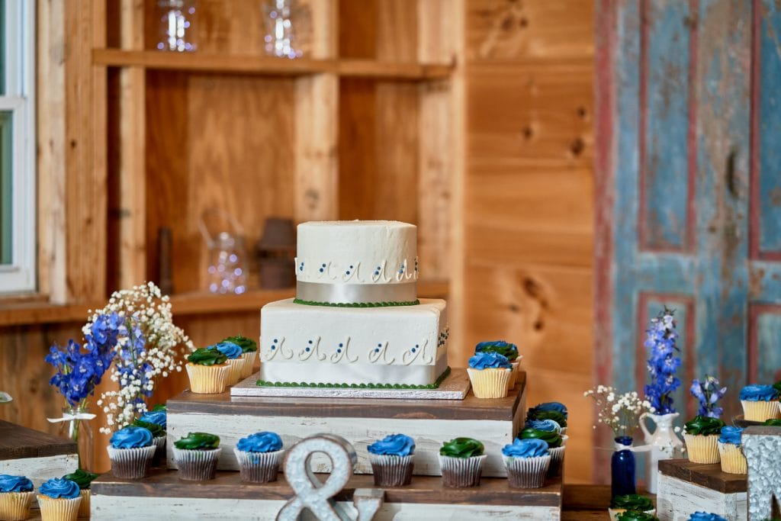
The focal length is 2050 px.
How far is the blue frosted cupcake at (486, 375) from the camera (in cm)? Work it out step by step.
Edge pixels: (488, 352), (488, 399)
Actual size: about 7.2 cm
Apparent size = 399 - 352 = 47 px
Depth = focal length * actual size / apparent size = 2050 * 7.2 / 47 = 314.0 cm
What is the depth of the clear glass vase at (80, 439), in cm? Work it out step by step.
Edge pixels: (83, 407), (80, 468)
Actual size: about 10.3 cm
Apparent size = sqrt((83 - 80)^2 + (468 - 407)^2) = 61 px
Depth = focal length * actual size / apparent size = 2050 * 10.3 / 61 = 346.1 cm
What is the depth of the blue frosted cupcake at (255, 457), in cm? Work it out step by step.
Edge pixels: (258, 431), (258, 483)
Actual size: about 7.7 cm
Apparent size = 483 - 431 = 52 px
Depth = focal length * actual size / apparent size = 2050 * 7.7 / 52 = 303.6 cm
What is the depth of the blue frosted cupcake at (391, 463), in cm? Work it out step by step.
Edge pixels: (392, 433), (391, 487)
Actual size: about 7.9 cm
Apparent size = sqrt((392 - 391)^2 + (487 - 433)^2) = 54 px
Depth = focal length * actual size / apparent size = 2050 * 7.9 / 54 = 299.9 cm
